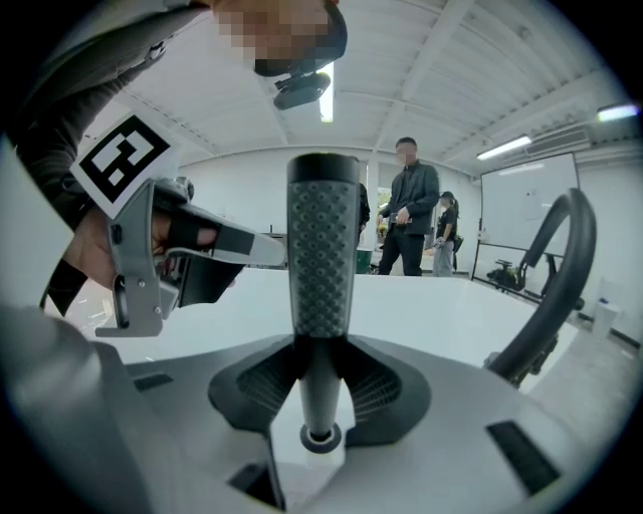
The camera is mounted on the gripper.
Is the spot at (442, 240) located more distant from the camera compared to the spot at (426, 133)? Write 1 for yes and 0 for no. -> 0
Tell me the distance from the viewpoint to the spot at (446, 266). (Unit: m) Tell me briefly. -> Around 1.75 m.
Compare the depth of the spot at (367, 168) and the spot at (213, 299); which is closer to the camera? Answer in a sentence. -> The spot at (213, 299) is the nearer one.
Distance, the spot at (446, 266) to the spot at (213, 299) in m? Answer in a sentence. -> My estimate is 2.43 m.
Judging from the image, how far is the spot at (266, 217) from the spot at (426, 133) in m? Answer in a sentence. -> I'd say 3.69 m.
how far apart the spot at (442, 240) and the spot at (367, 168)
(Unit: m) Tell me briefly. -> Around 2.27 m.
Give me the depth of the spot at (238, 167). (Unit: m) Tell me briefly. -> Close to 2.90 m.
Guess how far the spot at (266, 217) is from the lens. (Unit: m) Tell me briefly. -> Maybe 3.15 m.
